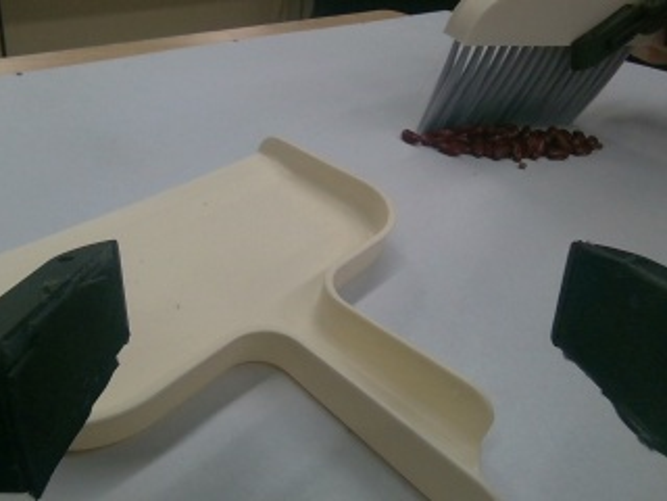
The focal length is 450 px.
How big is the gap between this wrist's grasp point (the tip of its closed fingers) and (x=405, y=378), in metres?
0.06

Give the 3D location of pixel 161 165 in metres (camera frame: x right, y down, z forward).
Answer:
(-0.095, -0.047, 0.241)

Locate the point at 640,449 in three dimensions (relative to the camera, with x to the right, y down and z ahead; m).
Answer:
(0.098, 0.064, 0.154)

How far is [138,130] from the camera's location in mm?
268

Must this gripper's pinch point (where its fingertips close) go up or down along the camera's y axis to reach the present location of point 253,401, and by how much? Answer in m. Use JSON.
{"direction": "down", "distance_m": 0.046}

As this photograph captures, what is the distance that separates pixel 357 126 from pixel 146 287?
0.20m

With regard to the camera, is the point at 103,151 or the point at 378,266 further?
the point at 103,151

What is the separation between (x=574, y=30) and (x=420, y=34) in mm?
295

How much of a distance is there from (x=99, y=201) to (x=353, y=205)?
0.405 feet

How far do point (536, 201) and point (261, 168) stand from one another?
16.0cm

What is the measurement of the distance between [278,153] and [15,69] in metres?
0.26

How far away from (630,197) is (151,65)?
0.36 meters

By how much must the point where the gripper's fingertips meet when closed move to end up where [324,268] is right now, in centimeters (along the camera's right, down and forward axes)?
(-0.4, 0.6, 8.5)

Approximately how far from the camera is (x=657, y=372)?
7.6 centimetres

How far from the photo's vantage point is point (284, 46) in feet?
1.46

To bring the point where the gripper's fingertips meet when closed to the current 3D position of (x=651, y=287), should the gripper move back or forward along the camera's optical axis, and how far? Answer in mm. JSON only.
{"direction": "back", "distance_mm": 36}

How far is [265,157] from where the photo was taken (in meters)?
0.25

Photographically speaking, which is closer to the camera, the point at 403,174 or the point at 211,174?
the point at 211,174

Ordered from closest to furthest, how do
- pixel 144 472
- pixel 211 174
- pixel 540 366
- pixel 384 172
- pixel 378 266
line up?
pixel 144 472 → pixel 540 366 → pixel 378 266 → pixel 211 174 → pixel 384 172

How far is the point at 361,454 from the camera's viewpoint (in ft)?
0.44

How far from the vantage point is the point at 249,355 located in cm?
15.0

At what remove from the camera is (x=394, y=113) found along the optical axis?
0.35 m

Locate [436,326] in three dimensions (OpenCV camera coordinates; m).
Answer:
(0.040, 0.030, 0.182)

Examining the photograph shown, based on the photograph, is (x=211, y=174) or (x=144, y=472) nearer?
(x=144, y=472)

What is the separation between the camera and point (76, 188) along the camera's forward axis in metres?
0.21

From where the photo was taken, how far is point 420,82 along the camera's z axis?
1.361ft

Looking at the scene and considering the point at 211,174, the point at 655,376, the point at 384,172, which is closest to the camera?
the point at 655,376
